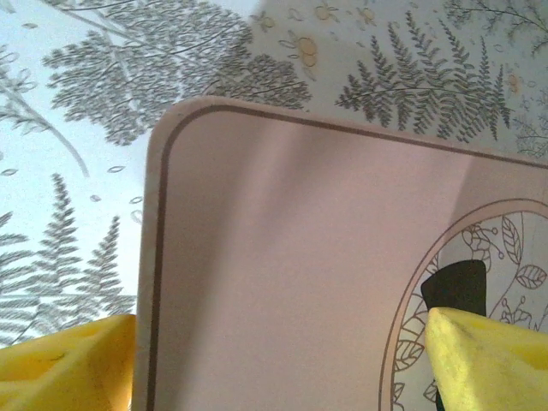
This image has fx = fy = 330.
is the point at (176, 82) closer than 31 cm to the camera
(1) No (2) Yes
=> 2
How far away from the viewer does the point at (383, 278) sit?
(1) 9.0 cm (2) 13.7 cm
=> 1
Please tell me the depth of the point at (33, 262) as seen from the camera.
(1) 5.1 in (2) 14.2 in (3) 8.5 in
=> 1
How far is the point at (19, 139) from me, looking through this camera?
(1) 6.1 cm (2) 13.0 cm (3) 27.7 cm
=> 2
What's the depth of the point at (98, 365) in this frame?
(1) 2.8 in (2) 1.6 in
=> 1
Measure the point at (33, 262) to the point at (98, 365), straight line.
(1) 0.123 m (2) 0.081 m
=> 2
